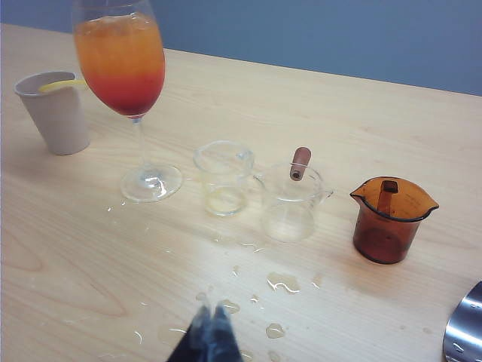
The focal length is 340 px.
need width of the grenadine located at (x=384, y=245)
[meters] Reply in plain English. It's about 0.064 metres across.
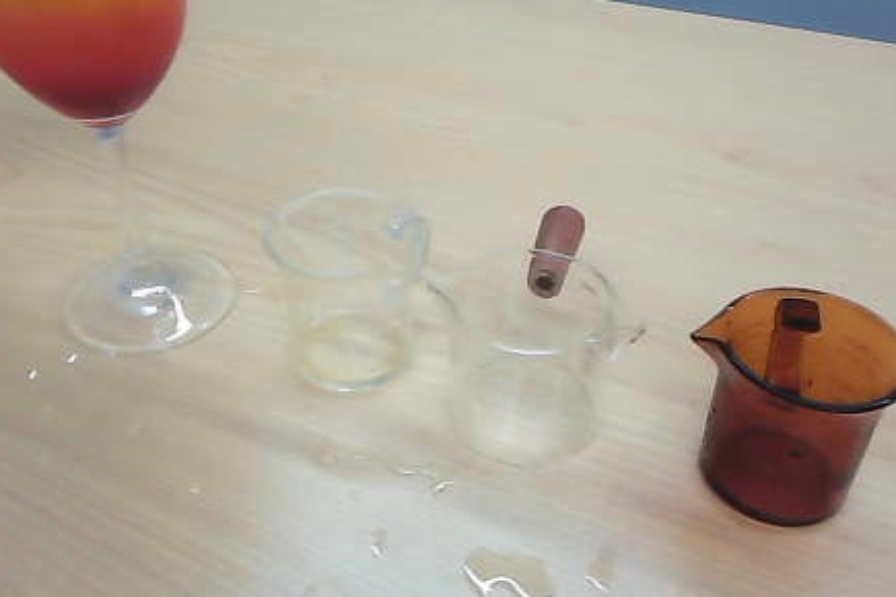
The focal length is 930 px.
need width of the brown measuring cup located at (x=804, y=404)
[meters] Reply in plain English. It's about 0.062 metres across.
